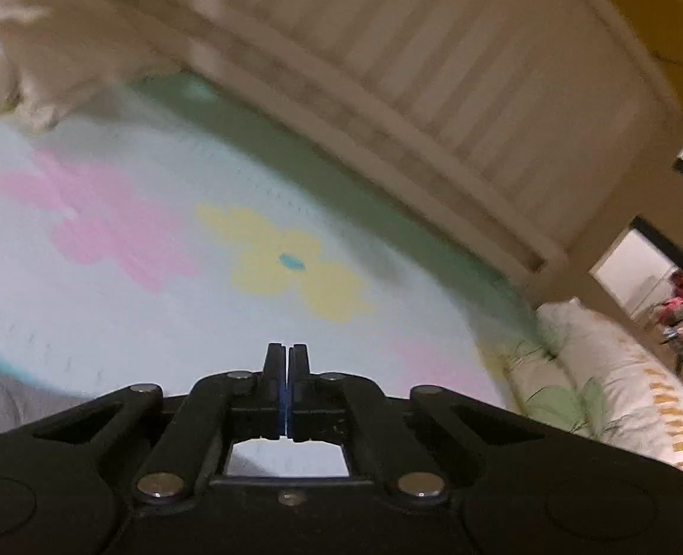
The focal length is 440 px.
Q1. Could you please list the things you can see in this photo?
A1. I can see a black gripper, a bed with a flower-patterned cover, some pillows, and a slatted panel or rail along the bed.

Q2. Of the point at (x=72, y=122) and the bed at (x=110, y=292), which is a longer way from the camera?
A2. The point at (x=72, y=122) sits farther back.

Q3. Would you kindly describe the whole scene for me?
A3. The view is tilted and looks across a bed with a pale cover decorated with large pink and yellow flowers. Light-coloured pillows lie at the left and right, and a slatted panel runs along the far side. A black gripper fills the bottom of the view.

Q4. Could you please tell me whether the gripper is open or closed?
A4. It looks closed.

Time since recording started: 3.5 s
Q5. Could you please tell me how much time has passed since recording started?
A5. 3.5 seconds have passed since recording started.

